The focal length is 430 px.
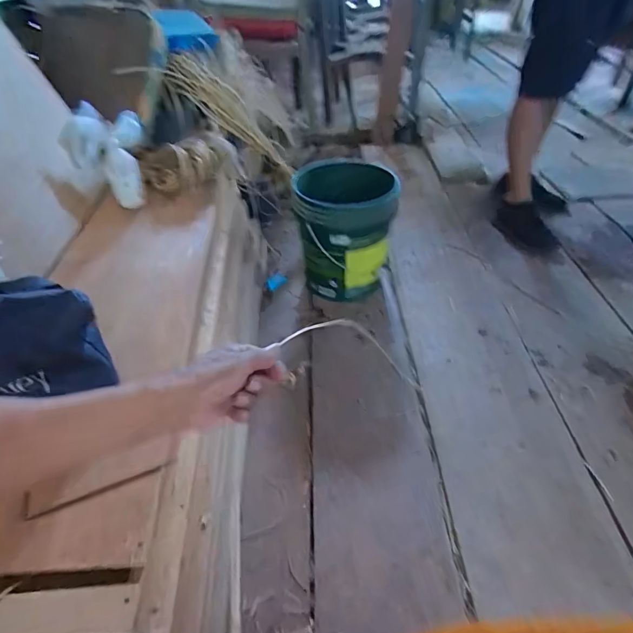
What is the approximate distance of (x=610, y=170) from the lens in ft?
6.639

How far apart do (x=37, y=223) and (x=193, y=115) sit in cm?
55.5

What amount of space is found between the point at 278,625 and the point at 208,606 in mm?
195

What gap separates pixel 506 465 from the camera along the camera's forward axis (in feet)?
3.111

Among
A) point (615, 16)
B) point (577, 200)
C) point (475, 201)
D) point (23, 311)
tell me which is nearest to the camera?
point (23, 311)

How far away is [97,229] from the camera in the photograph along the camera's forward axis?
3.356ft

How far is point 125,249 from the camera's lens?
0.949 metres

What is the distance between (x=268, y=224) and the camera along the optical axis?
5.104 ft

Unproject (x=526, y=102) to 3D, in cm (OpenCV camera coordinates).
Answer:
(69.0, -70.3, 140.6)

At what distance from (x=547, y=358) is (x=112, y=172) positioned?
1.222m

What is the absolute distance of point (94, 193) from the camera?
43.25 inches

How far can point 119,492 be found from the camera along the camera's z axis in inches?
22.11

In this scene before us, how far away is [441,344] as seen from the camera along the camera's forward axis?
1157mm

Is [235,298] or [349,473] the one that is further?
[235,298]

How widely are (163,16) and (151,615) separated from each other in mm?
1618

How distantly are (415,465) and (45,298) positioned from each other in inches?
29.73

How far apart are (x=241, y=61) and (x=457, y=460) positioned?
4.682ft

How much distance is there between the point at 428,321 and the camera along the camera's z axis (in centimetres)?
123.8

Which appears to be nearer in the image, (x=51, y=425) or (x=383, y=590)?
(x=51, y=425)

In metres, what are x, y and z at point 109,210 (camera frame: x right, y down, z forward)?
(-0.531, -0.273, 1.100)

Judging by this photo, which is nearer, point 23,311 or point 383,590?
point 23,311

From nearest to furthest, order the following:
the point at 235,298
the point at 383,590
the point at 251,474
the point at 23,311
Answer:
the point at 23,311 < the point at 383,590 < the point at 251,474 < the point at 235,298

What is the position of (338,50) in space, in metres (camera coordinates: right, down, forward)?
(0.127, -1.547, 2.492)
